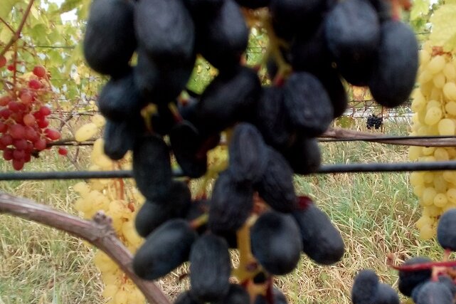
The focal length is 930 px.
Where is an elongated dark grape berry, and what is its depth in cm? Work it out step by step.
Pixel: (395, 65)
Edges: (389, 107), (400, 21)
Size in pixels = sqrt((400 - 389)^2 + (107 - 21)^2) = 87 px
True size: about 3.2 cm
Distance from the camera = focal length * true size / size in pixels = 930 * 3.2 / 87 = 34.2 cm
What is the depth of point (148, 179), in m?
0.374
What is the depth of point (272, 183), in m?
0.362
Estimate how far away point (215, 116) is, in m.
0.355
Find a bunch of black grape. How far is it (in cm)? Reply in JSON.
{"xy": [245, 122], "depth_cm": 36.3}
